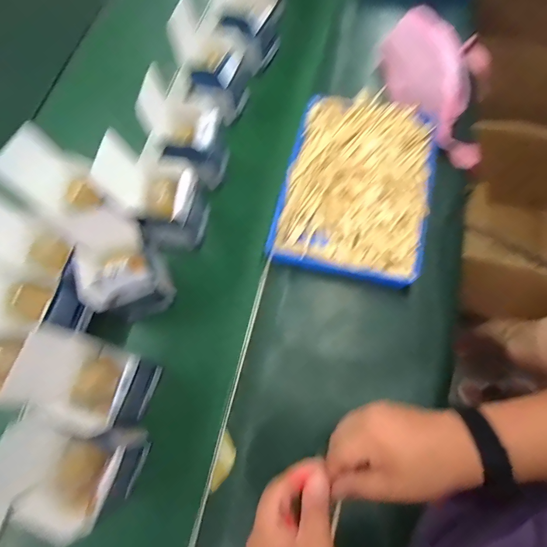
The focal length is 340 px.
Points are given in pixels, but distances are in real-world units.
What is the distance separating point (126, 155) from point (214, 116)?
0.516 ft

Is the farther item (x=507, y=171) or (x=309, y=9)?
(x=507, y=171)

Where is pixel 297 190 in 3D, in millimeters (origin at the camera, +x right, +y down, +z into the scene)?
(40, -140, 575)

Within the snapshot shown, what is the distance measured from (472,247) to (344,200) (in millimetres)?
840

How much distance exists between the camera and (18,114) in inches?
49.73

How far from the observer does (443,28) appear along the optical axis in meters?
0.587

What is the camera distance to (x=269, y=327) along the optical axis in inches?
23.74

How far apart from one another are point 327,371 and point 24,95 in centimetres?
146.6

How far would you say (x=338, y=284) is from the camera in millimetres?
607

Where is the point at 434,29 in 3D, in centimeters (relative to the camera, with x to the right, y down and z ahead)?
(27.7, -42.0, 58.7)

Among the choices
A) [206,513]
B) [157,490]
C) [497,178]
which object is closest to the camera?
[206,513]

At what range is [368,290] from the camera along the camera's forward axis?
1.967 ft

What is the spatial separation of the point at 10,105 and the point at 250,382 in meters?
1.382

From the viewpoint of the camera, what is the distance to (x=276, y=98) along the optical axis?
82.8 cm

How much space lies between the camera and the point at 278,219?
0.567 m

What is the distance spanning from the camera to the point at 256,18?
653 millimetres

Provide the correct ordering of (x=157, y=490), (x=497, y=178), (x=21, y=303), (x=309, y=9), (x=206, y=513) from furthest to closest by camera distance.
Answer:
(x=497, y=178)
(x=157, y=490)
(x=309, y=9)
(x=21, y=303)
(x=206, y=513)

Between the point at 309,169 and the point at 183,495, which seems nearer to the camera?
the point at 309,169

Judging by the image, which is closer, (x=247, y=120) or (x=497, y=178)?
(x=247, y=120)

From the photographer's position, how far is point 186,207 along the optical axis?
503 millimetres

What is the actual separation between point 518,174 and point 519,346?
0.535 metres

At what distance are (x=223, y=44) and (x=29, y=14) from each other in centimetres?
105.6

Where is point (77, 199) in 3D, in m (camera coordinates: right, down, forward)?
(-0.304, -0.115, 0.529)
